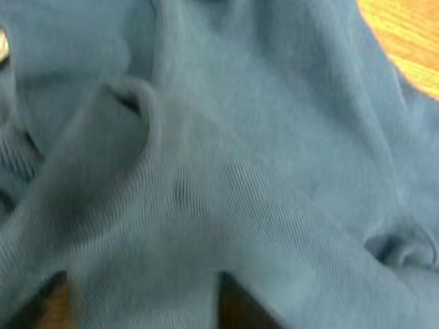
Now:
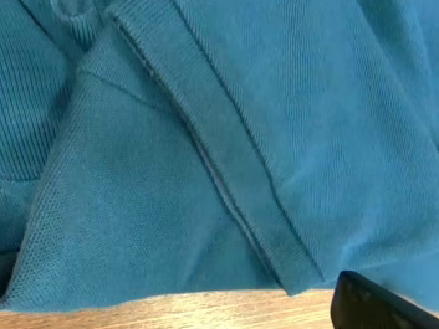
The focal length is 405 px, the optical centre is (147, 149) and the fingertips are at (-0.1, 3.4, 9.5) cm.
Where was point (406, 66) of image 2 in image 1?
[365, 150]
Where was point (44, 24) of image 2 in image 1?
out of view
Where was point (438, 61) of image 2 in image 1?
[396, 143]
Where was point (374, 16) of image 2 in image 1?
[327, 103]
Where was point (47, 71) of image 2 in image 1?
out of view
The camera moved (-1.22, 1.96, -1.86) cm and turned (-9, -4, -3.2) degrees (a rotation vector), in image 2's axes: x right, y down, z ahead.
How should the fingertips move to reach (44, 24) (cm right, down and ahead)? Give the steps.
Same point in image 1: out of view, so can't triangulate
Depth by eye ≈ 13.8 cm
Right of the camera = (x − centre x) × depth / focal length = (44 − 147) × 13.8 / 405 = -3.5 cm
Down from the camera = (y − centre y) × depth / focal length = (24 − 149) × 13.8 / 405 = -4.3 cm
Offset = (right, down, depth) − fingertips = (-3.5, -4.3, 13.8) − (-0.1, 3.4, 9.5) = (-3.4, -7.7, 4.3) cm
Would closing now pinch that exact spot? no
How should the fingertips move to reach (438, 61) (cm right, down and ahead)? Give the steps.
Same point in image 1: (396, 143)
Lens distortion: small
Without the rotation = (396, 143) rotated by (9, 4, 3.2) degrees = (442, 93)
Disparity in y = 93 − 61 = 32 px
Pixels from centre = 93 − 149 = -56 px
Depth = (focal length × move down − pixels from centre × move ahead) / disparity = (405 × 1.96 − (-56) × (-1.86)) / 32 = (793.8 − 104.16) / 32 = 689.64 / 32 = 21.6 cm
Right of the camera ≈ 15.7 cm
Down from the camera ≈ -4.8 cm
Offset = (right, down, depth) − fingertips = (15.7, -4.8, 21.6) − (-0.1, 3.4, 9.5) = (15.8, -8.2, 12.1) cm
Would closing now pinch that exact spot? no
